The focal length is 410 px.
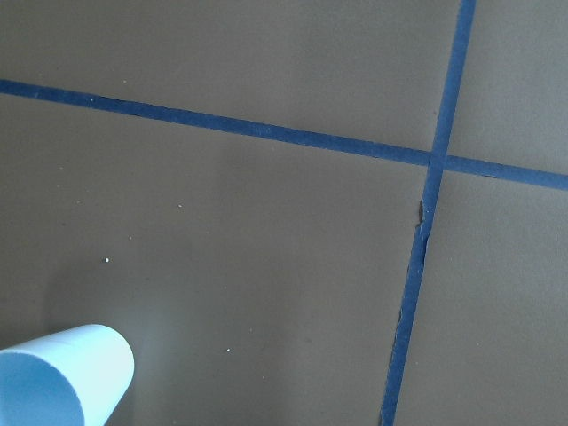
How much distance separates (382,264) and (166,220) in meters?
0.15

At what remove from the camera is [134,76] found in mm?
289

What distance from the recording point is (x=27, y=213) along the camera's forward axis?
29.6cm

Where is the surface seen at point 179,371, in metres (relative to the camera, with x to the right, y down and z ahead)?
(-0.075, 0.114, 0.292)

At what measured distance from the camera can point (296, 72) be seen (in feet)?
0.93

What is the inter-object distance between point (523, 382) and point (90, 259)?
0.31m

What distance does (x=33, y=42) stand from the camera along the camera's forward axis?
0.960ft

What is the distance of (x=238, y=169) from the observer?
286 mm

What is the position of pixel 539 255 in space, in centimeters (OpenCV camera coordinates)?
(17.1, 2.9, 27.6)

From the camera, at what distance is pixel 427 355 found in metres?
0.28

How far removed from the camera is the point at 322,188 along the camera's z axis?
0.28 m

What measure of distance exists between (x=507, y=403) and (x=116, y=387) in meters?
0.26

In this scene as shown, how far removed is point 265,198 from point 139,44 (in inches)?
5.50

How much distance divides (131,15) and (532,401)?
38.4cm

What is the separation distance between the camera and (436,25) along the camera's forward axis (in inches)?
10.86

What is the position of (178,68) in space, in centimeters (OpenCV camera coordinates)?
(-7.4, -10.0, 28.7)

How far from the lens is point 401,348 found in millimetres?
282

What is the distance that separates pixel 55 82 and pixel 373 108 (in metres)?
0.23
